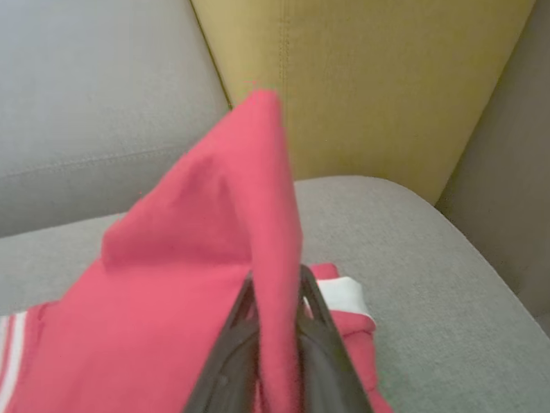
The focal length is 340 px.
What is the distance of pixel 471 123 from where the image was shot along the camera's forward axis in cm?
45.3

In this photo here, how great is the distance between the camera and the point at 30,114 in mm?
478

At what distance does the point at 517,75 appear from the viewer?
0.445 m

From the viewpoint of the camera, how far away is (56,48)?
2.063ft

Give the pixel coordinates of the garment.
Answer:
[219, 249]

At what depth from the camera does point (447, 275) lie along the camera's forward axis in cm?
27.2

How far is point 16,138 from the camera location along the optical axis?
450 mm

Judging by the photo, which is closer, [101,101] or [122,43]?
[101,101]

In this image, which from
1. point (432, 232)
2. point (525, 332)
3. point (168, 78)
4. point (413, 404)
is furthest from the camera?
point (168, 78)

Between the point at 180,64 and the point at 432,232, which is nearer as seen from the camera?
the point at 432,232

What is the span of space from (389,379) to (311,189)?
0.689 ft

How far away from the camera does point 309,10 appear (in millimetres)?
336

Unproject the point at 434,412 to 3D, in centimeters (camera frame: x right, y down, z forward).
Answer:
(9.5, 12.2, 18.8)

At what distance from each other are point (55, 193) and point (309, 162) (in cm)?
32.4

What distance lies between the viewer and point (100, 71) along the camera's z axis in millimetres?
562

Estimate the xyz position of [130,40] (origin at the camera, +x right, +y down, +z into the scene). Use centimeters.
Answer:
(-26.3, -30.1, 65.6)

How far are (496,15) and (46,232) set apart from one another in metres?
0.493

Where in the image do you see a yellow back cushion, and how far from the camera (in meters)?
(372, 69), 0.369 meters

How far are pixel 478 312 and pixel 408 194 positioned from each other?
0.498 feet
